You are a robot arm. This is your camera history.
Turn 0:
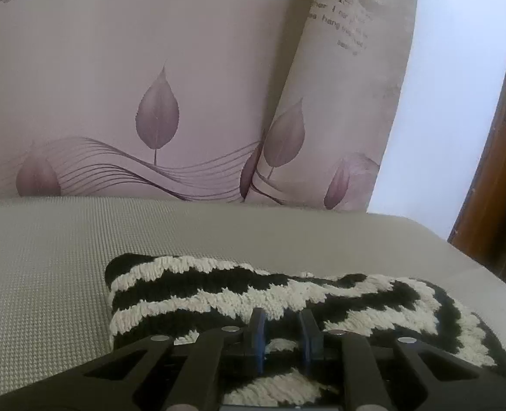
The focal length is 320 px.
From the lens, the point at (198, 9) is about 0.32 metres away.
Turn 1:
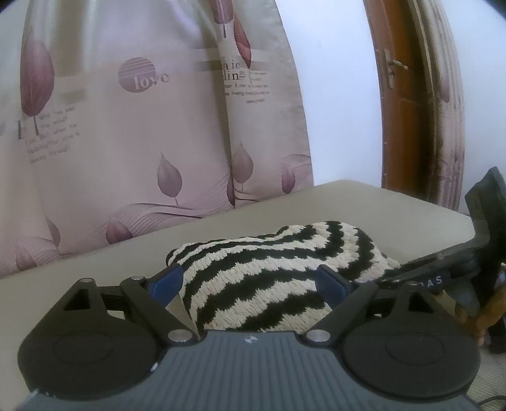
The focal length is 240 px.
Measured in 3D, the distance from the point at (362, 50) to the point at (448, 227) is 0.68 metres.
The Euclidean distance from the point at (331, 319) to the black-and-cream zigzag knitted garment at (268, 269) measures 0.15 metres.
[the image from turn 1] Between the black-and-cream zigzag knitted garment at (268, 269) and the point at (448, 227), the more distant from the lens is the point at (448, 227).
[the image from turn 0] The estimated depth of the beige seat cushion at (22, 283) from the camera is 0.19 metres.
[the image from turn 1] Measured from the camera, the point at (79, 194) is 0.36 metres away.
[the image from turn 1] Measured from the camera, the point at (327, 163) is 0.67 metres away.
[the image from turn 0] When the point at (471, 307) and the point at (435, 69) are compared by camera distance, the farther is the point at (435, 69).
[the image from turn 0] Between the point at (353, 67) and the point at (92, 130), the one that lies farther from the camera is the point at (353, 67).
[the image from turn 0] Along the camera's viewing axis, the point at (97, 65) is 0.29 metres out.
